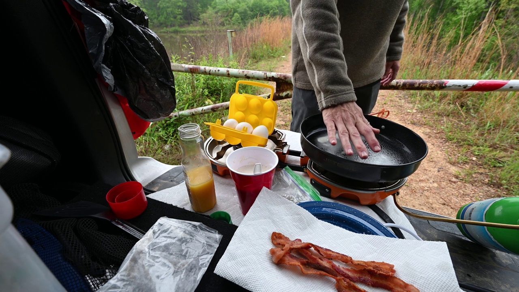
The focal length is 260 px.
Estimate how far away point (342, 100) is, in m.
0.508
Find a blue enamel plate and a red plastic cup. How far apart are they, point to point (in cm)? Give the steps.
Blue enamel plate: at (346, 217), depth ≈ 42.7 cm
Red plastic cup: at (246, 173), depth ≈ 43.4 cm
Offset across the image ≈ 17.9 cm
Depth offset = 43.4 - 42.7 = 0.7 cm
Distance = sqrt(offset across the image^2 + depth offset^2) = sqrt(17.9^2 + 0.7^2) = 17.9 cm
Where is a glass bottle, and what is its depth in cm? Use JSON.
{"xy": [197, 168], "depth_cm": 45.8}
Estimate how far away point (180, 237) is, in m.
0.375
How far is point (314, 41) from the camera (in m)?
0.529
